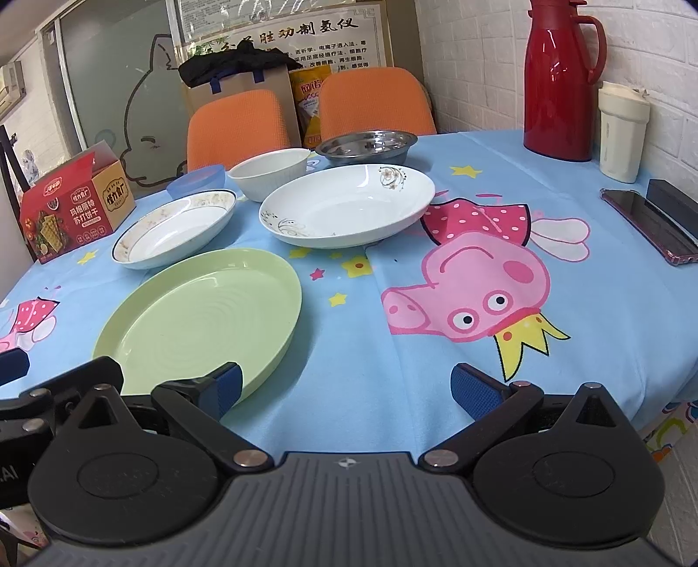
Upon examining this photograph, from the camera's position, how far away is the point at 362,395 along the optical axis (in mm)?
170

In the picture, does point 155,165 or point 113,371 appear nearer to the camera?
point 113,371

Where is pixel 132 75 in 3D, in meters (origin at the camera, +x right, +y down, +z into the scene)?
(-1.060, -1.028, 1.084)

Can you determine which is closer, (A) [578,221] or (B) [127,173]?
(A) [578,221]

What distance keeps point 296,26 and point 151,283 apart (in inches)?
53.85

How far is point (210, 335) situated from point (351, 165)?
0.278 metres

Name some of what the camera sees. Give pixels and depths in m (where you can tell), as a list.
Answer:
- phone [650,225]
- flowered plate [347,212]: 0.343 m
- green plate [199,323]: 0.236 m

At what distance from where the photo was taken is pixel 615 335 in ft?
0.538

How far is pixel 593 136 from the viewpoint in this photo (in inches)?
15.79

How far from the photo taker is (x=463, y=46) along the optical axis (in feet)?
2.610

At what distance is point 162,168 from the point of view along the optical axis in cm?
141.7

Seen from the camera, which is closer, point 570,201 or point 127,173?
point 570,201

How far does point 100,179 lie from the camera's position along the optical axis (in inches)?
16.61

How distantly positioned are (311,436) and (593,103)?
60.6cm

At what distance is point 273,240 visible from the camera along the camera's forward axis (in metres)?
0.325

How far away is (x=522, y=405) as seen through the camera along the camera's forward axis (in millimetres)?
74

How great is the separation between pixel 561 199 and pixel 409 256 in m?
0.219

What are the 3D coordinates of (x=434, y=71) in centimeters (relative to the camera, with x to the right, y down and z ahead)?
(35.4, -87.8, 110.1)
